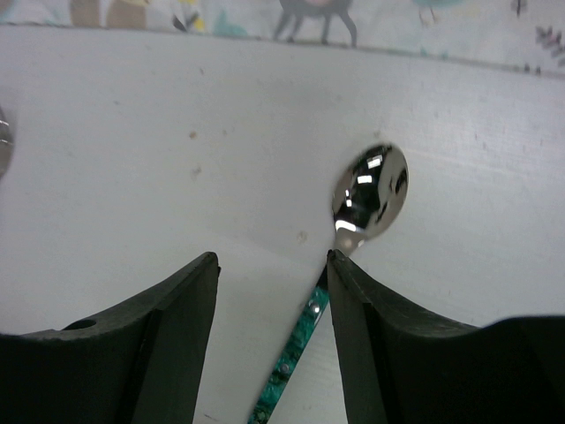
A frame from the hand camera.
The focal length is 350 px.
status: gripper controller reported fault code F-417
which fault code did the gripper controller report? The gripper controller reported fault code F-417.
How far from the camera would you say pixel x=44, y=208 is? 0.277 m
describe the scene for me A wrist camera looks down past two black gripper fingers at a plain white surface. A spoon with a shiny metal bowl and a dark green patterned handle lies between the fingertips. Part of a pastel printed material shows at the top, and a bit of a shiny object is cut off at the left edge.
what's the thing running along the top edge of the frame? It's a white, fabric-like strip with a pastel animal-style print.
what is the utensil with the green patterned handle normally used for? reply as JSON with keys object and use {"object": "spoon", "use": "eating, stirring or scooping food"}
